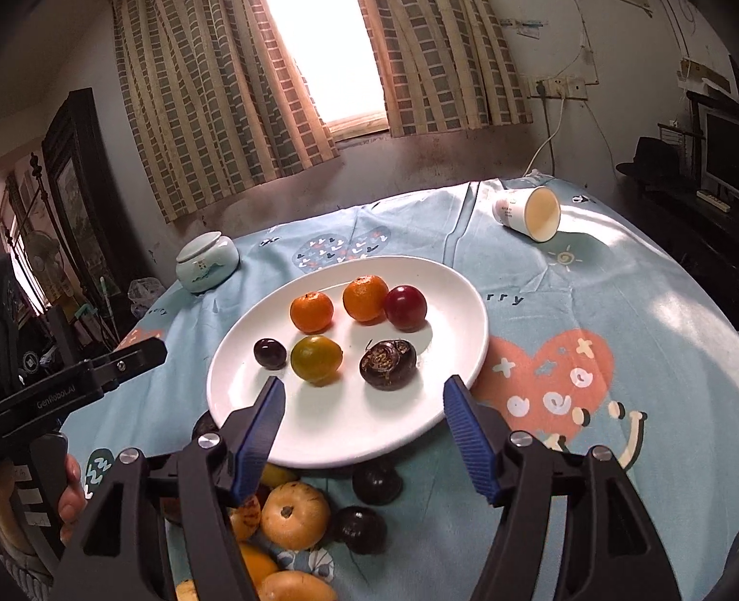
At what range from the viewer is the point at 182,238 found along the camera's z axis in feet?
4.12

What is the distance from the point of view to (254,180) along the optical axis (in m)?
0.96

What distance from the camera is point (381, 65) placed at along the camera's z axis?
27.28 inches

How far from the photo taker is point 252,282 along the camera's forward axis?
46.1cm

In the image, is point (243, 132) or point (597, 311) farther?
point (243, 132)

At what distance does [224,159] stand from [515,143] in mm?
1056

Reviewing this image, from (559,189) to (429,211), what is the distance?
0.26 metres

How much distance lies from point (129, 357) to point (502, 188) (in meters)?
0.58

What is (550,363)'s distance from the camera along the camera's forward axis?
0.20 m

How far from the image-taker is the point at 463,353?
0.21 meters

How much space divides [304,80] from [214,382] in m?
1.00

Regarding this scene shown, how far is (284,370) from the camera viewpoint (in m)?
0.27

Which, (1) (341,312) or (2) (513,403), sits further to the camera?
(1) (341,312)

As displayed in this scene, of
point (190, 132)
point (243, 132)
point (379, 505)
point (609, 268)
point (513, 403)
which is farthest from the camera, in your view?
point (190, 132)

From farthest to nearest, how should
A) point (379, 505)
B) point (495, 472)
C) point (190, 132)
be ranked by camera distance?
1. point (190, 132)
2. point (379, 505)
3. point (495, 472)

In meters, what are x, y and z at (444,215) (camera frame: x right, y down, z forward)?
(0.126, -0.143, 0.474)

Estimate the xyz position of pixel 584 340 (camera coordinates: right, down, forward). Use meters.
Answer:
(0.177, 0.032, 0.196)

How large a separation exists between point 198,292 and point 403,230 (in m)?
0.41

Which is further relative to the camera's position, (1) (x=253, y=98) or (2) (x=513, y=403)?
(1) (x=253, y=98)

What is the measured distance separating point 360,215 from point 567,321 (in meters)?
0.41

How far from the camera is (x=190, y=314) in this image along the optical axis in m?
0.45

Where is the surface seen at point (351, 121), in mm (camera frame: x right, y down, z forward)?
(-63, -636, 920)

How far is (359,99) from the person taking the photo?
87.2 cm
